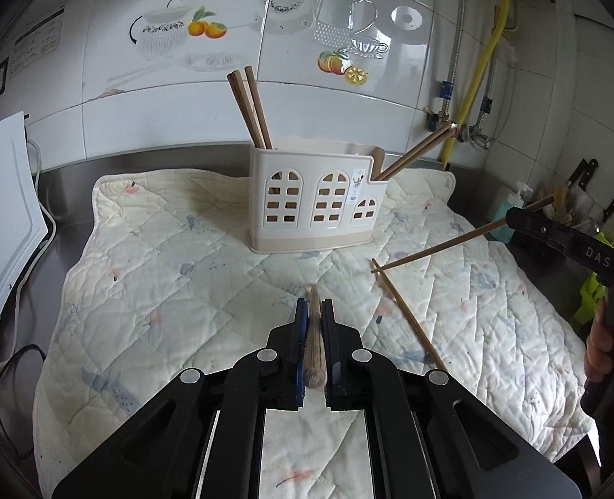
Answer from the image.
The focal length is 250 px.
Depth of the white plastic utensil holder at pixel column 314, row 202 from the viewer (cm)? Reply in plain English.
Measured from the camera, the white plastic utensil holder at pixel column 314, row 202 is 31.1 cm away.
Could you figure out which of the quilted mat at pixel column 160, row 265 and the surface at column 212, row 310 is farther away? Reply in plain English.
Of the pair the quilted mat at pixel column 160, row 265 and the surface at column 212, row 310, the one farther out is the quilted mat at pixel column 160, row 265.
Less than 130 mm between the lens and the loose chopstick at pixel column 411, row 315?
no
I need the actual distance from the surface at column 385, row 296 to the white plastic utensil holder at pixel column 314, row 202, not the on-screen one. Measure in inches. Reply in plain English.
The 3D distance between the surface at column 385, row 296 and the white plastic utensil holder at pixel column 314, row 202 comes to 5.9 in.
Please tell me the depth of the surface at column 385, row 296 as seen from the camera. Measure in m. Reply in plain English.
From the lens, the surface at column 385, row 296 is about 0.298 m away.
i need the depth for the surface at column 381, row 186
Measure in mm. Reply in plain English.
The distance from the camera to the surface at column 381, row 186 is 336 mm.
